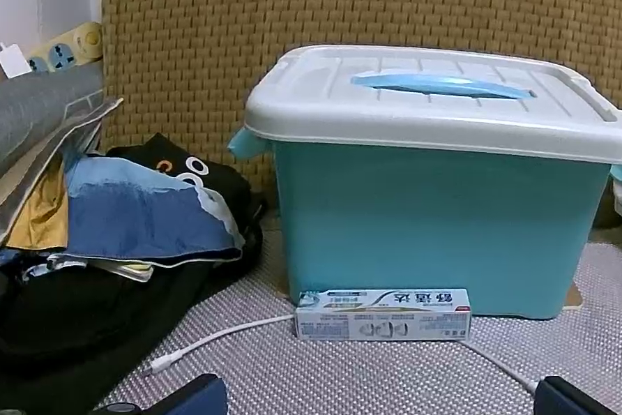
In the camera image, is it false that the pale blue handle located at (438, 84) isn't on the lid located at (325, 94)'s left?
no
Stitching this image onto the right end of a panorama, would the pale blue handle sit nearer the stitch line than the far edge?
no
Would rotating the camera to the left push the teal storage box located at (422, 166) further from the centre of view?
yes
